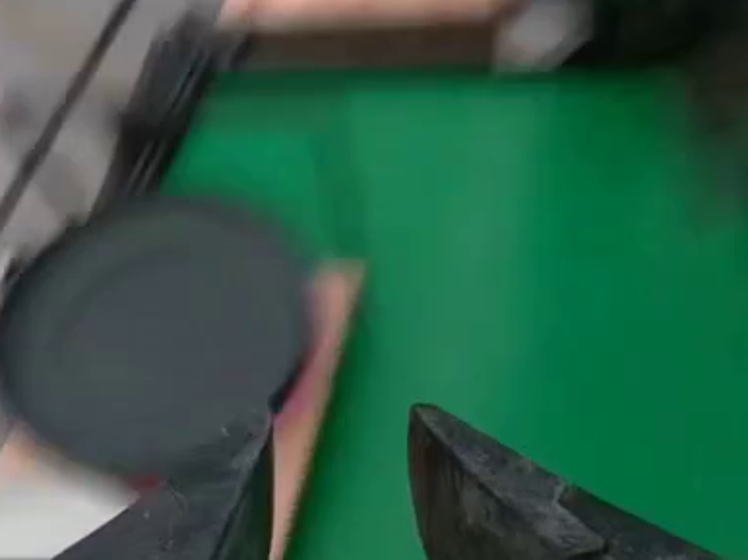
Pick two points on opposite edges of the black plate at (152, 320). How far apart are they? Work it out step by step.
Actual size ≈ 17.7 cm
Edges: (15, 415), (287, 247)
Apparent size = √((287 - 15)² + (415 - 247)²) = 320 px
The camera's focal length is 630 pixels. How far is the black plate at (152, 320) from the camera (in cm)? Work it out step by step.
Depth = focal length · actual size / apparent size = 630 · 17.7 / 320 = 34.8 cm
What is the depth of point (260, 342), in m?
0.346
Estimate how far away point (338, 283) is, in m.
0.392
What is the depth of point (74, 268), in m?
0.377
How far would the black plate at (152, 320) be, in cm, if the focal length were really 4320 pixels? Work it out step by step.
Depth = focal length · actual size / apparent size = 4320 · 17.7 / 320 = 238.9 cm
